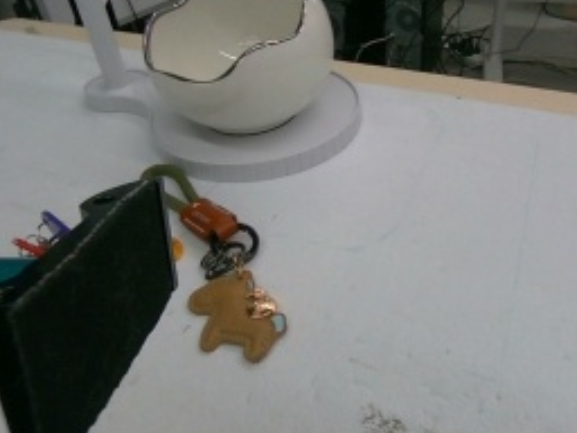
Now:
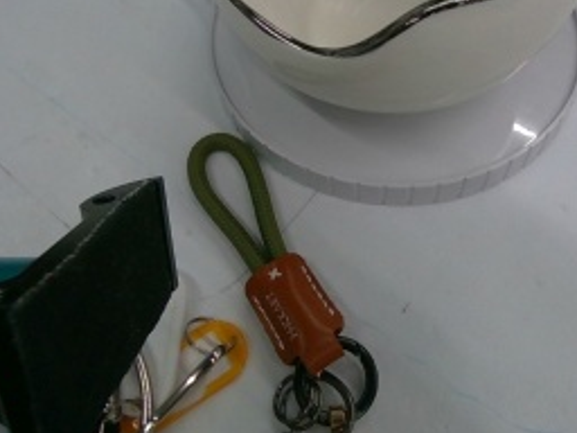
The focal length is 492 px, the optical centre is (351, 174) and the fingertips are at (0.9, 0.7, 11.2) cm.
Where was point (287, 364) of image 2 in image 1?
[206, 238]
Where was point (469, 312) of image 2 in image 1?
[310, 211]
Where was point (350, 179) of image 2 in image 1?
[236, 163]
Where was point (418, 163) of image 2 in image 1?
[272, 152]
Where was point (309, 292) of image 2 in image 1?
[216, 206]
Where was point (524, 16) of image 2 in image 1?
[301, 56]
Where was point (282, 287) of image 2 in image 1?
[200, 207]
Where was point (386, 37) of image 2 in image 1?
[234, 68]
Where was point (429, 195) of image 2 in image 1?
[281, 166]
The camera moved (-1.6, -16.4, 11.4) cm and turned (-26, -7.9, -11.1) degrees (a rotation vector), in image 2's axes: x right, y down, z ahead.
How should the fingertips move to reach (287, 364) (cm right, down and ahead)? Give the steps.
Same point in image 1: (206, 238)
Lens distortion: small
With the camera's turn undone = (206, 238) rotated by (26, 7.9, 11.1) degrees = (284, -13)
Disparity in y = -13 - 364 = -377 px
Pixels from centre = -13 - 174 = -187 px
Depth = (focal length · move down - pixels from centre · move ahead) / disparity = (492 · (-16.4) - (-187) · 11.4) / (-377) = (-8068.8 - (-2131.8)) / (-377) = -5937 / (-377) = 15.7 cm
Right of the camera = (x - centre x) · depth / focal length = (287 - 351) · 15.7 / 492 = -2.0 cm
Down from the camera = (y - centre y) · depth / focal length = (364 - 174) · 15.7 / 492 = 6.1 cm
Offset = (right, down, depth) - fingertips = (-2.0, 6.1, 15.7) - (0.9, 0.7, 11.2) = (-2.9, 5.4, 4.5) cm
Between the fingers? no
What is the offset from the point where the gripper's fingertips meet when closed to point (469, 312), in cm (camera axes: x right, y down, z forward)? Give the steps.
Same point in image 1: (310, 211)
Lens distortion: small
With the camera's turn undone = (310, 211) rotated by (26, 7.9, 11.1) degrees = (394, -23)
Disparity in y = -23 - 312 = -335 px
Pixels from centre = -23 - 174 = -197 px
Depth = (focal length · move down - pixels from centre · move ahead) / disparity = (492 · (-16.4) - (-197) · 11.4) / (-335) = (-8068.8 - (-2245.8)) / (-335) = -5823 / (-335) = 17.4 cm
Right of the camera = (x - centre x) · depth / focal length = (469 - 351) · 17.4 / 492 = 4.2 cm
Down from the camera = (y - centre y) · depth / focal length = (312 - 174) · 17.4 / 492 = 4.9 cm
Offset = (right, down, depth) - fingertips = (4.2, 4.9, 17.4) - (0.9, 0.7, 11.2) = (3.3, 4.2, 6.2) cm
Between the fingers? no
